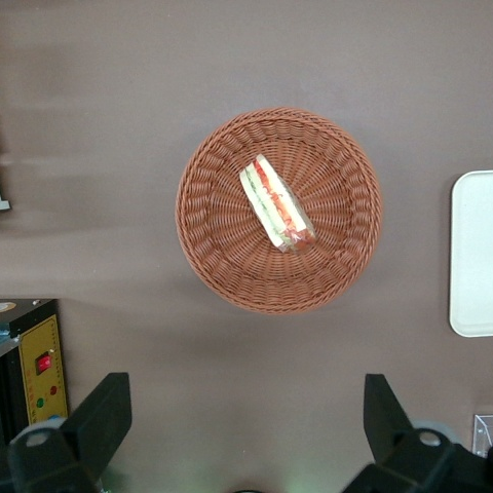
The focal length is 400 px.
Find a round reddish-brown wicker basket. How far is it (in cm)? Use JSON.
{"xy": [326, 169], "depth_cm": 59.2}
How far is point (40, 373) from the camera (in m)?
0.59
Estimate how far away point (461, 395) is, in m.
0.67
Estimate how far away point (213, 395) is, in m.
0.68
